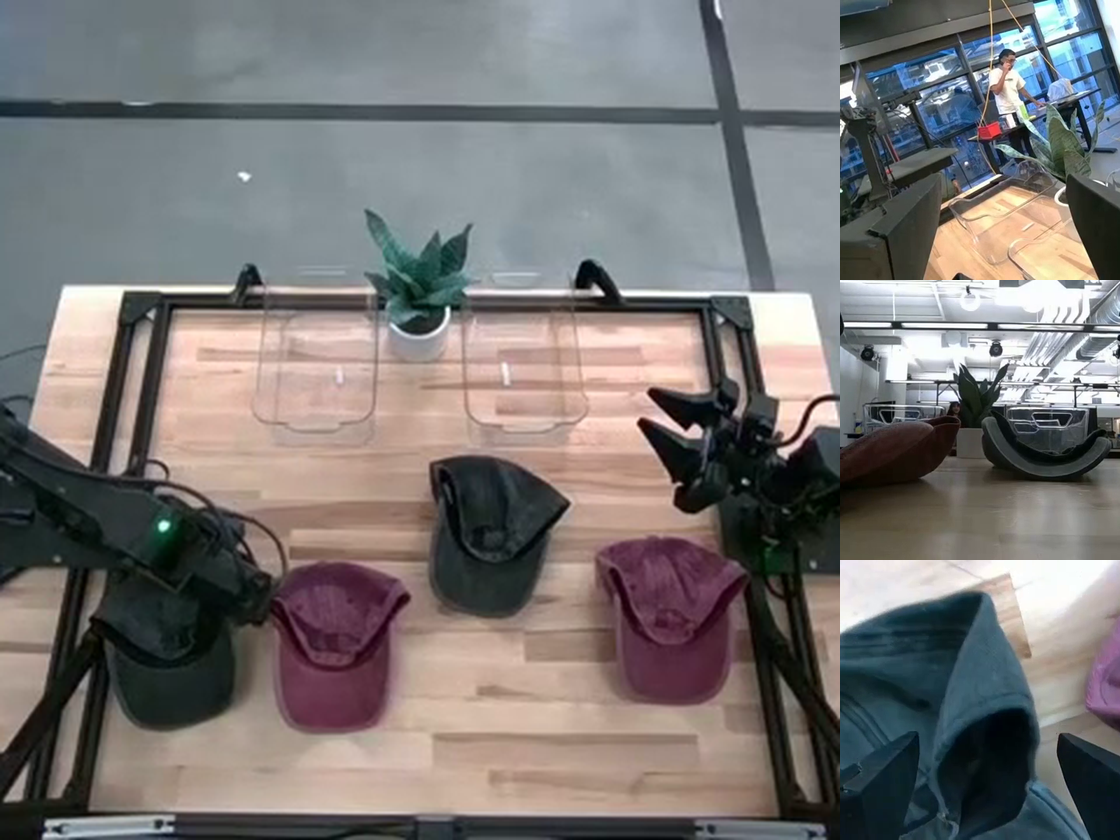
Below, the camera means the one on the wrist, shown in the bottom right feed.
What's the lateral misalignment of the dark green hat located at column 876, row 708 relative to the jaws? Answer: Left by 6.1 centimetres
How far must I push the gripper forward so the fingertips line up with the dark green hat located at column 876, row 708? Answer: Approx. 2.9 centimetres
